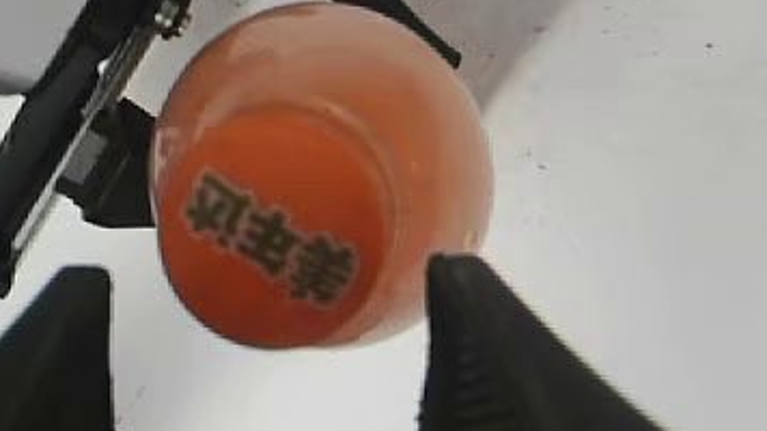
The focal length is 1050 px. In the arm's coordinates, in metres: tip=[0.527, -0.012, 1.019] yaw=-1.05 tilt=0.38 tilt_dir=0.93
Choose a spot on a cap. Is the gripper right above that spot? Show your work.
Cap: pixel (279, 229)
Where the gripper would land: (272, 334)
Gap right in the picture: about 0.001 m
Gap up in the picture: about 0.013 m
Picture right, in the arm's axes = (cos(yaw), sin(yaw)) = (cos(-1.05), sin(-1.05)) = (0.498, -0.867)
Picture up, in the arm's axes = (-sin(yaw), cos(yaw)) = (0.867, 0.498)
Move = gap right * picture right + gap up * picture up = 0.001 * (0.498, -0.867) + 0.013 * (0.867, 0.498) = (0.012, 0.006) m
New position = tip + move = (0.527, -0.012) + (0.012, 0.006) = (0.539, -0.006) m
Distance to move = sqrt(0.012^2 + 0.006^2) = 0.013 m
Lined up (within 0.02 m)? 0.013 < 0.02, so yes
